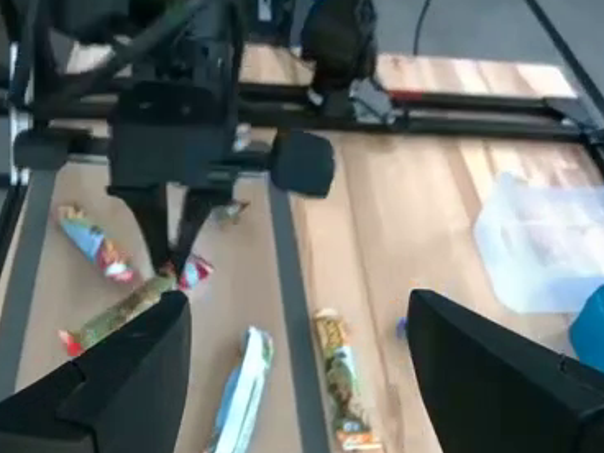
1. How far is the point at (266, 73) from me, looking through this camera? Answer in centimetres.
Roughly 78.0 centimetres
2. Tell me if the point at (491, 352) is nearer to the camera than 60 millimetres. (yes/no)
No
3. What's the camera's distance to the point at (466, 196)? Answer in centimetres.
Roughly 68.0 centimetres
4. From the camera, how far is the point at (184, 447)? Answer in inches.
Roughly 17.3 inches
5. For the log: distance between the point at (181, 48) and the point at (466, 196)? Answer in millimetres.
Roughly 484 millimetres
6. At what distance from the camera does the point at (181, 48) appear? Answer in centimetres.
Roughly 27.9 centimetres
